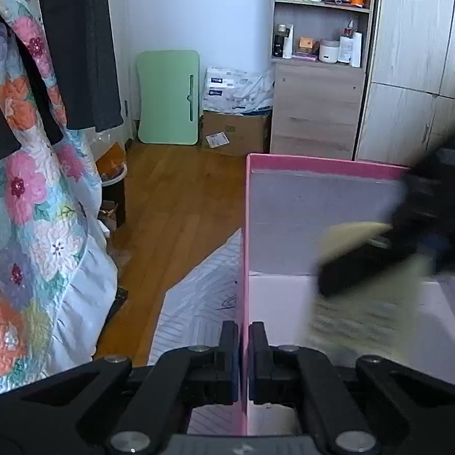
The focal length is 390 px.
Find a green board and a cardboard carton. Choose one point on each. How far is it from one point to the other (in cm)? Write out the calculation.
Green board: pixel (167, 97), depth ~ 218.3 cm
Cardboard carton: pixel (235, 130), depth ~ 209.3 cm
Difference across the image ~ 48.4 cm
Depth difference = 218.3 - 209.3 = 9.0 cm
Total distance = sqrt(difference across the image**2 + depth difference**2) = sqrt(48.4**2 + 9.0**2) = 49.2 cm
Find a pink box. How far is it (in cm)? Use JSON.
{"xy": [317, 163], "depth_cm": 25.2}
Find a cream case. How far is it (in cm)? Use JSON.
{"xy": [364, 319], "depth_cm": 15.4}
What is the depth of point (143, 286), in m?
1.336
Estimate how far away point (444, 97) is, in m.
1.684
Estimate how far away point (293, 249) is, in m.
0.294
